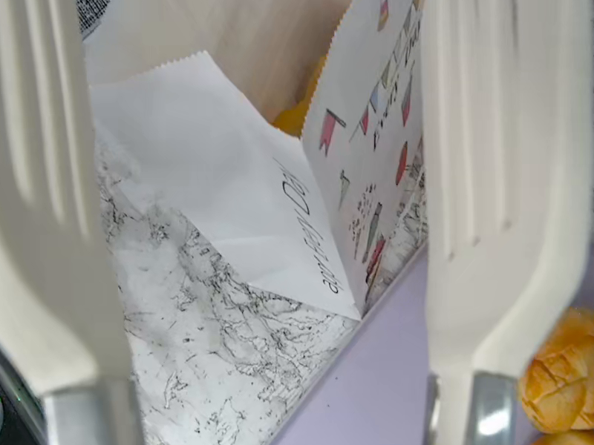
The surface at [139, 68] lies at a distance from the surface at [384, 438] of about three hundred one millimetres.
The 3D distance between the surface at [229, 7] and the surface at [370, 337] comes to two hundred fifty-three millimetres.
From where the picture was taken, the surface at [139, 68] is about two hundred fifty-two millimetres away.
